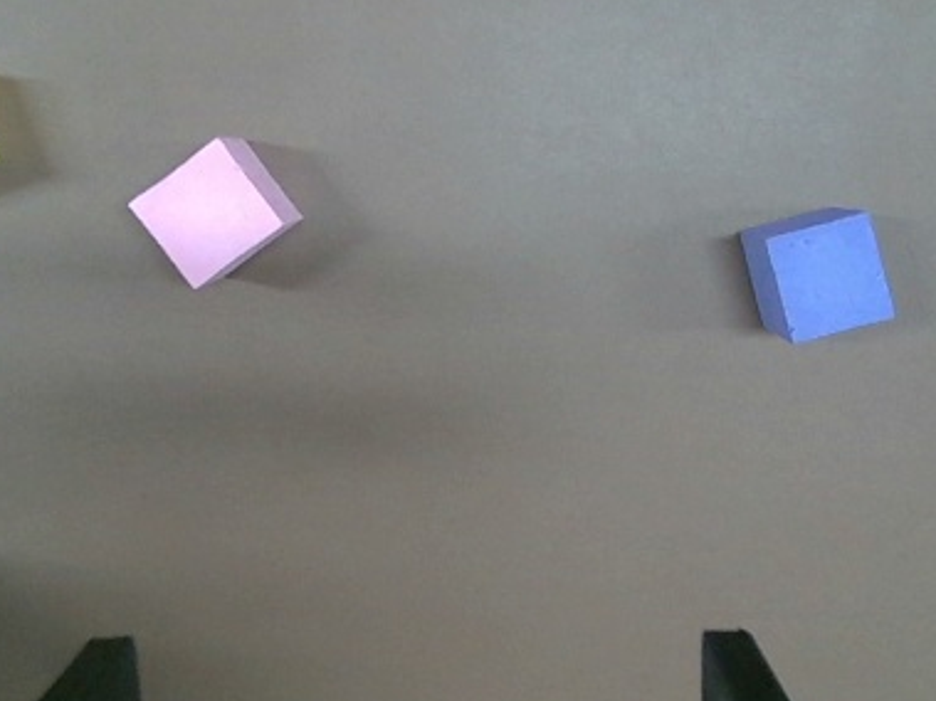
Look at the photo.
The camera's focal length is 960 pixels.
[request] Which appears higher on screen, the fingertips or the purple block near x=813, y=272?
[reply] the purple block near x=813, y=272
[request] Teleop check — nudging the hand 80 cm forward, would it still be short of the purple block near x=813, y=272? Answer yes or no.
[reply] no
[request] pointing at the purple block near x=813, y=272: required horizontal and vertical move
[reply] right: 19 cm / up: 3 cm
